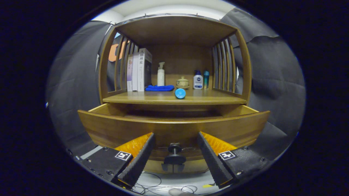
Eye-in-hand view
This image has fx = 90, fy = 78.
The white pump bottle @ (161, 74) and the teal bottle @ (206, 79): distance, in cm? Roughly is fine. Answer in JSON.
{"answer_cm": 30}

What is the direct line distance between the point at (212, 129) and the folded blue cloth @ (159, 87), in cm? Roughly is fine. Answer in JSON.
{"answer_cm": 36}

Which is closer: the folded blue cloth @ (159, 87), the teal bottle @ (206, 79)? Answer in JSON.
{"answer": "folded blue cloth"}

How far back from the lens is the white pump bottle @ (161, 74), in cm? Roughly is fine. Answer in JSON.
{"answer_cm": 51}

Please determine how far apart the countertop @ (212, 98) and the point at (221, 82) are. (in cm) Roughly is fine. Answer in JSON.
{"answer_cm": 26}

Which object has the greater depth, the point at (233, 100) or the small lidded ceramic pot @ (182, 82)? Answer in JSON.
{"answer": "small lidded ceramic pot @ (182, 82)"}

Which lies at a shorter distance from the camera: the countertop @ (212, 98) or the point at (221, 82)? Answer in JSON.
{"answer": "countertop @ (212, 98)"}

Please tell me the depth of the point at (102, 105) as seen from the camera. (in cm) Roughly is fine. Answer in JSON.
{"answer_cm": 22}

